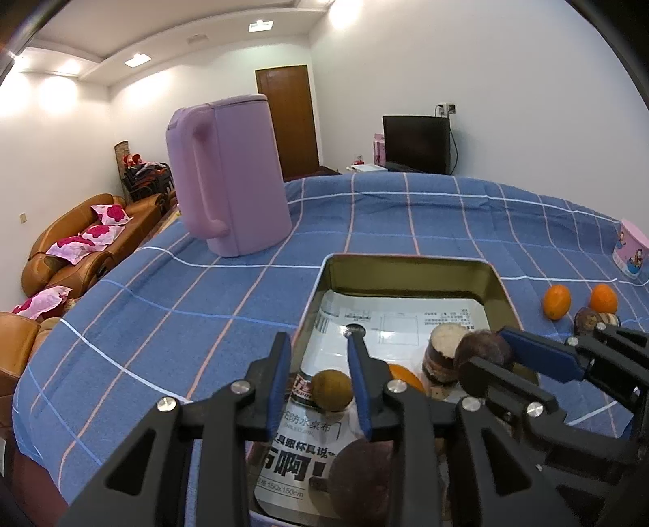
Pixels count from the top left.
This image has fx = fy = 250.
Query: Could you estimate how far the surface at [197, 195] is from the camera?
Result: Approx. 0.235 m.
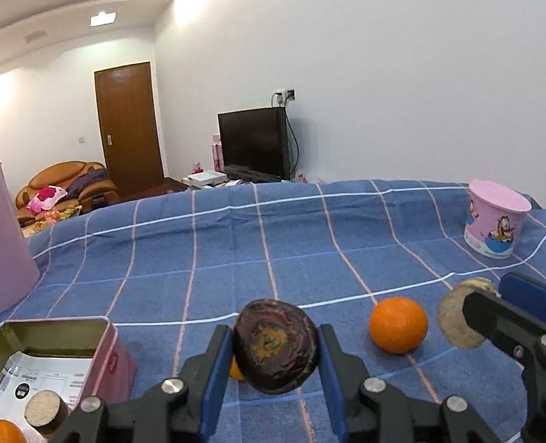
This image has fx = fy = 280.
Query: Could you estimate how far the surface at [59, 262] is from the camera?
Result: Approx. 0.345 m.
